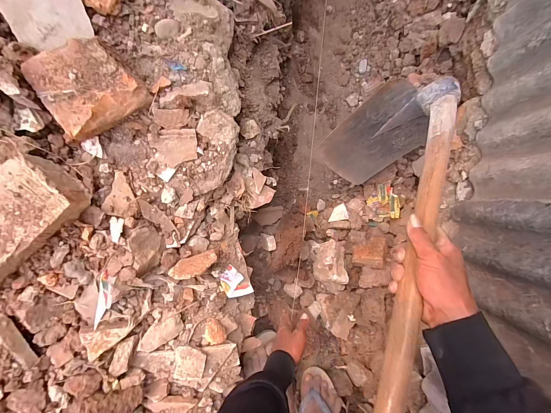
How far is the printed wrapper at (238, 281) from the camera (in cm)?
51.3
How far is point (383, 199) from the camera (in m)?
0.652
